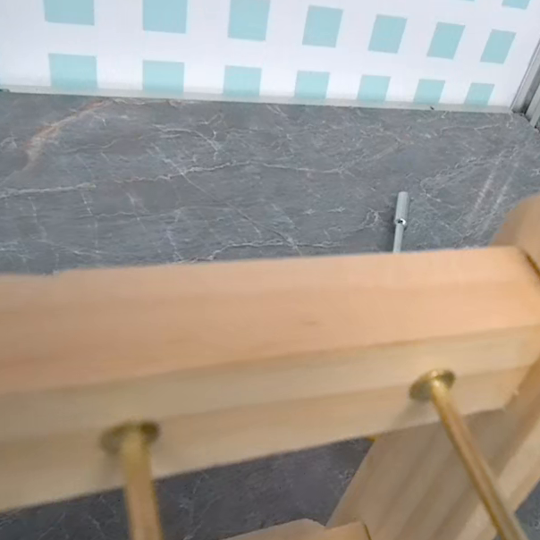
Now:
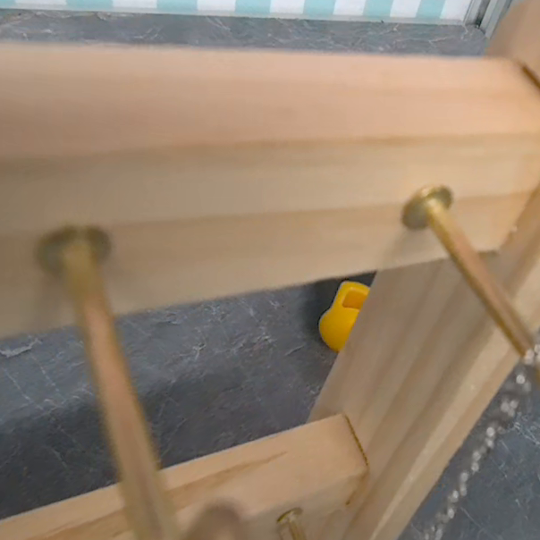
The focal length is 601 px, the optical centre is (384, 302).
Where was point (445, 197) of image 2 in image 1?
[449, 378]
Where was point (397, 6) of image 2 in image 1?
[446, 94]
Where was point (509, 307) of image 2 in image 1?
[493, 487]
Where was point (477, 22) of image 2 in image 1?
[523, 110]
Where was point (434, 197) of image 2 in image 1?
[439, 378]
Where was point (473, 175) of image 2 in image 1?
[475, 358]
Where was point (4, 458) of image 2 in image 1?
[48, 524]
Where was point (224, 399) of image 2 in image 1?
[256, 478]
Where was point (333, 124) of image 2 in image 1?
[349, 330]
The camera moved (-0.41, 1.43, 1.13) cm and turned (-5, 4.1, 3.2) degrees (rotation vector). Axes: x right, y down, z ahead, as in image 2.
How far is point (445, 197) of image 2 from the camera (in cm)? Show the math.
Match in image 1: (449, 378)
Lens distortion: small, but non-square pixels can throw off triangulation
Depth ≈ 7.4 cm
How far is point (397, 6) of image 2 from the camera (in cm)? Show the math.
Match in image 1: (446, 94)
Lens distortion: small, but non-square pixels can throw off triangulation
Depth ≈ 56.3 cm
